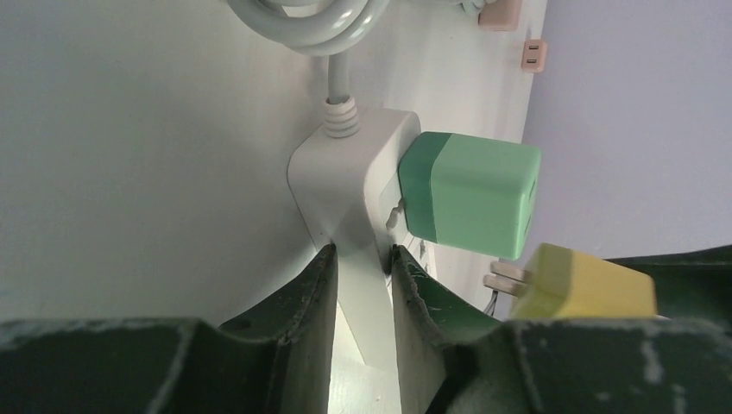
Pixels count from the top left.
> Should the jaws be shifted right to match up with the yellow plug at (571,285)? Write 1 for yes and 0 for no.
1
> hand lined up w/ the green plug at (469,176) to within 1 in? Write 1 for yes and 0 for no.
0
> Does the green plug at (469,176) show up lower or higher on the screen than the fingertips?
higher
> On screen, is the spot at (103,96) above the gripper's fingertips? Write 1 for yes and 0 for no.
1
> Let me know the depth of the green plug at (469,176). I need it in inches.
approx. 4.8 in
